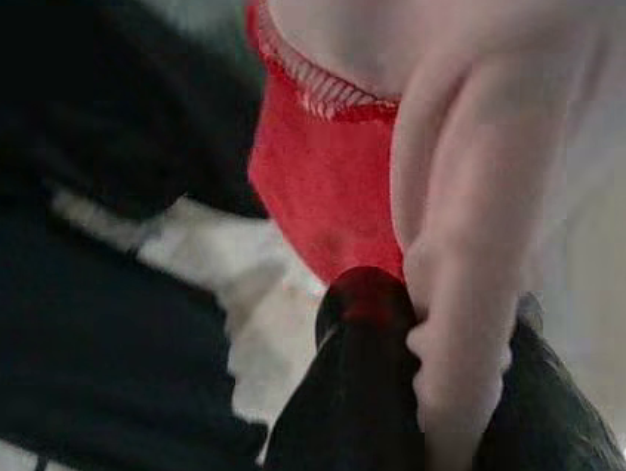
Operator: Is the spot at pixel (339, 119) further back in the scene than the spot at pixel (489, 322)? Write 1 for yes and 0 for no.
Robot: 1
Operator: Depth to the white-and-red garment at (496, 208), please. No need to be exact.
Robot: 6 centimetres
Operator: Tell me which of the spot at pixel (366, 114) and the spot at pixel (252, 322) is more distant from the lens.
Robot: the spot at pixel (252, 322)
